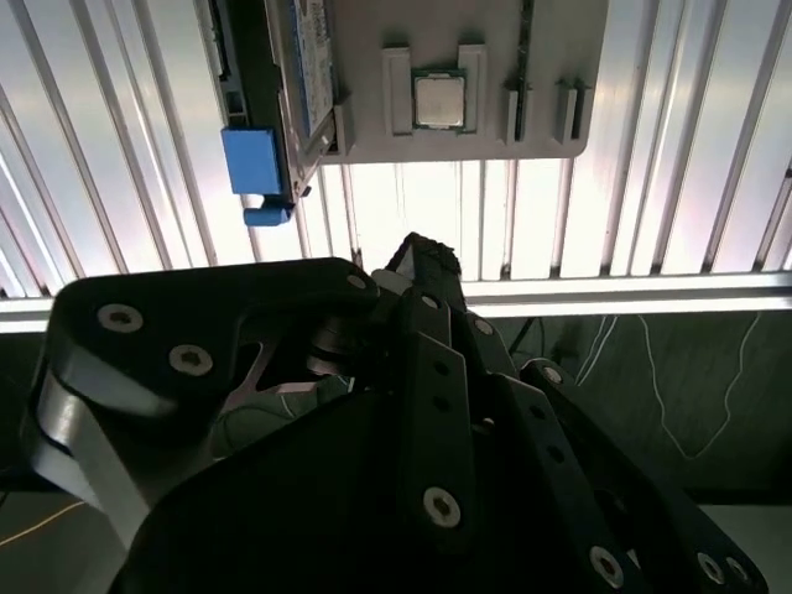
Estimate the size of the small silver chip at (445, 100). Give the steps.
Physical size ≈ 3.1 cm
Endpoints: (415, 100), (463, 100)
Size in the image = 463 - 415 = 48 px
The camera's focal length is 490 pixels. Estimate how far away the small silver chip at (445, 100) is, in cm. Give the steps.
Distance = focal length × physical size / size in the image = 490 × 3.1 / 48 = 31.6 cm
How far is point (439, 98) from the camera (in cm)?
31.6
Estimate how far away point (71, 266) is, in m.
0.414
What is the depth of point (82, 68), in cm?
33.1
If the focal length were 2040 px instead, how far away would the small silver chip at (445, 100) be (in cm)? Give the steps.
Distance = focal length × physical size / size in the image = 2040 × 3.1 / 48 = 131.8 cm
